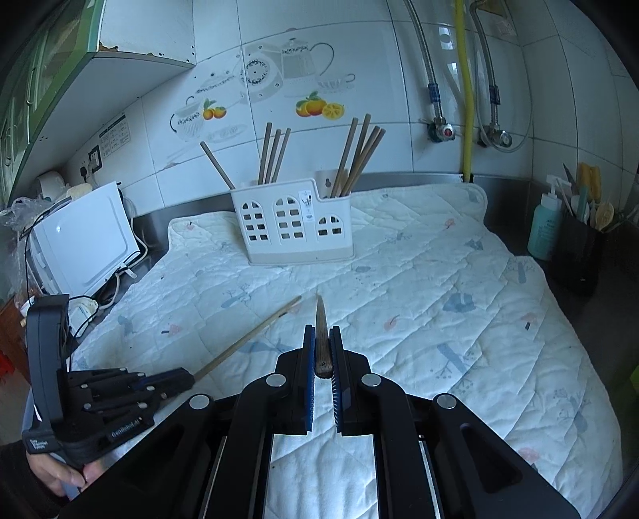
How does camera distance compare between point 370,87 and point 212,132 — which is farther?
point 212,132

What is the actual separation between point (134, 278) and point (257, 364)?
48.3cm

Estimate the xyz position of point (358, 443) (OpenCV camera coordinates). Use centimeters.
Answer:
(3.1, 13.3, 15.6)

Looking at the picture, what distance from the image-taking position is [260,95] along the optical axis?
1.375ft

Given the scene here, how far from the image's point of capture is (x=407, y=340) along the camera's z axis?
0.240 meters

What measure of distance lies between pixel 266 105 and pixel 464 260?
1.613 ft

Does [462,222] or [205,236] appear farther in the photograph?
[205,236]

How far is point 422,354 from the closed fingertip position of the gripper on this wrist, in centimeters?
14.3

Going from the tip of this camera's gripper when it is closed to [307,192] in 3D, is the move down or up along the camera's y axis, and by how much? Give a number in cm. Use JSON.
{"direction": "up", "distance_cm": 15.5}

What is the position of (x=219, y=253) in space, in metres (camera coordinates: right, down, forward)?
(-0.216, -0.041, 0.506)

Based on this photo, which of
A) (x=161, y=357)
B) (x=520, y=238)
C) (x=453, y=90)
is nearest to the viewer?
(x=161, y=357)

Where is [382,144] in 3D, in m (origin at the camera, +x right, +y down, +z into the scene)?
(0.131, -0.263, 0.448)

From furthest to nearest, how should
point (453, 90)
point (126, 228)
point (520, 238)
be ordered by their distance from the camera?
point (126, 228), point (520, 238), point (453, 90)

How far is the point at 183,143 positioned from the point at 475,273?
685 millimetres

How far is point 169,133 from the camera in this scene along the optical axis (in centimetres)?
47.6

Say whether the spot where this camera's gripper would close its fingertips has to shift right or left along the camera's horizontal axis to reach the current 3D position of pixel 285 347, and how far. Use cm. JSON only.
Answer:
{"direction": "left", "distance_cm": 3.7}

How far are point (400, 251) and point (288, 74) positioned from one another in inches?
16.85

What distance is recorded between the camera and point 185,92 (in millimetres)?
416

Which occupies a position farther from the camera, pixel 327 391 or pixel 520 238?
pixel 520 238

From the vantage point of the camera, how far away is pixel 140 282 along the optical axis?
450mm

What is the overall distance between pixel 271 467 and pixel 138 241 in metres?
0.753

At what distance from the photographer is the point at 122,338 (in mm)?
291

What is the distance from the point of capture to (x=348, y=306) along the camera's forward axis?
306mm

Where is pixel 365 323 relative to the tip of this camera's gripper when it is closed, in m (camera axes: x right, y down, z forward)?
(0.052, 0.022, 0.145)

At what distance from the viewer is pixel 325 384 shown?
211 millimetres

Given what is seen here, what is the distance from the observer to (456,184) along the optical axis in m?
0.428

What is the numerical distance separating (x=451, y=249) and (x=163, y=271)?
0.592 m
